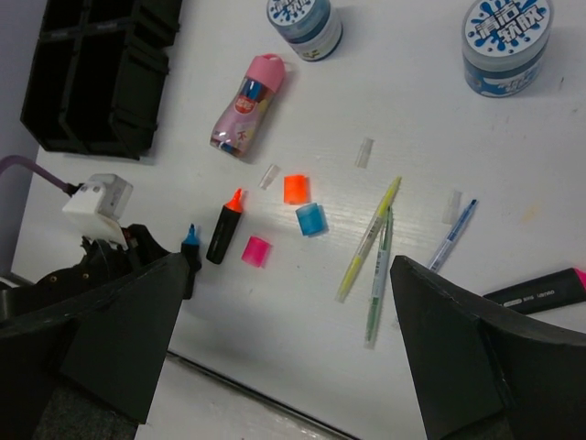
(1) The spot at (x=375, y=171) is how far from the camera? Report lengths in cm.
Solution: Approximately 38cm.
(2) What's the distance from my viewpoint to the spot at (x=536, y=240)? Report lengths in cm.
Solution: Approximately 31cm.
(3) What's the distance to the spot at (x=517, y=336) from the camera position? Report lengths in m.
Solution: Approximately 0.07m.
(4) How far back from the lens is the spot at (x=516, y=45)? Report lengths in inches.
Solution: Approximately 11in.
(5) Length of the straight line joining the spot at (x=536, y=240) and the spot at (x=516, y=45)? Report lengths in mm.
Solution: Approximately 162mm.
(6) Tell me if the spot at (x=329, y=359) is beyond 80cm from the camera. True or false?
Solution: False.
